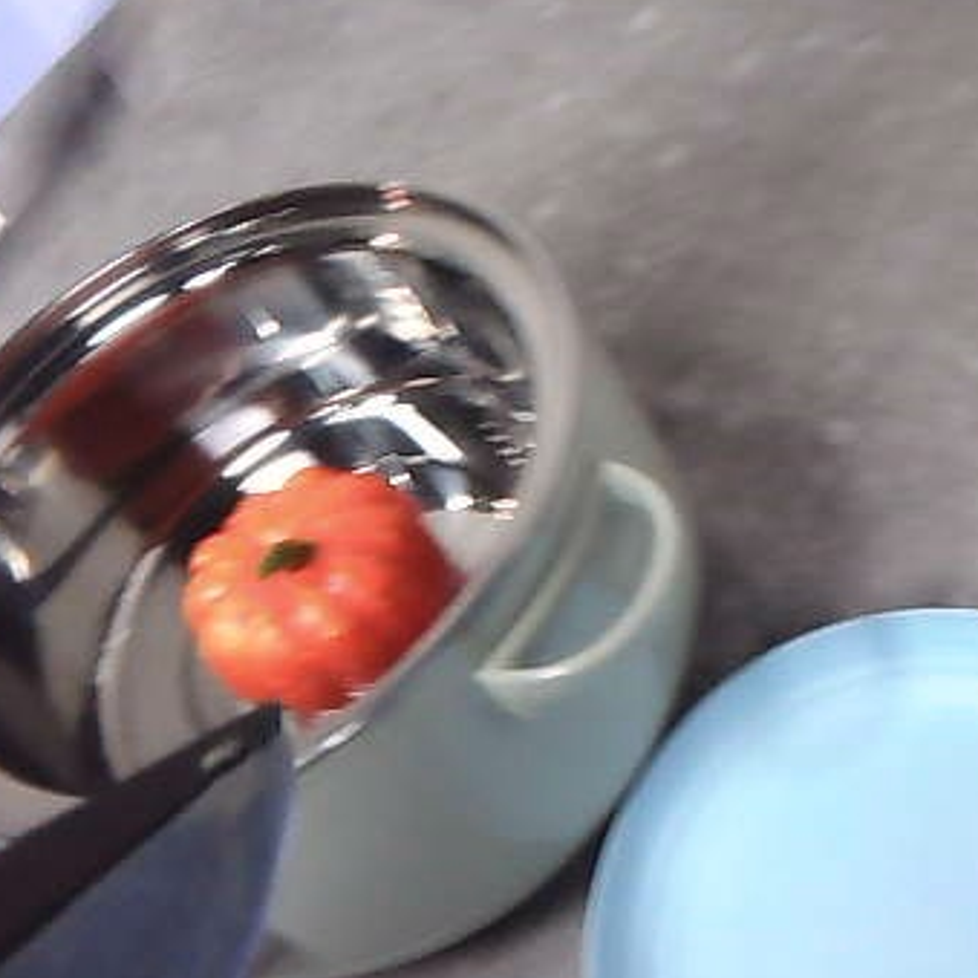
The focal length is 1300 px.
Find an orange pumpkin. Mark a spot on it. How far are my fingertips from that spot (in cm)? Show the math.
Where the fingertips would meet: pixel (674, 737), depth: about 13.4 cm
Orange pumpkin: pixel (321, 575), depth: about 38.6 cm
Forward = object depth - fingertip depth = 38.6 - 13.4 = 25.2 cm
Right of the fingertips: about -10.5 cm
Down from the fingertips: about 0.1 cm
Straight-line distance = sqrt(forward^2 + right^2 + down^2) = sqrt(25.2^2 + (-10.5)^2 + 0.1^2) = 27.3 cm
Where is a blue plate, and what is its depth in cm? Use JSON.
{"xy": [835, 924], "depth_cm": 38.6}
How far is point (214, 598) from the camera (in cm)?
39.5
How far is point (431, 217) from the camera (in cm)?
42.5
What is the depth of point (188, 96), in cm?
78.8
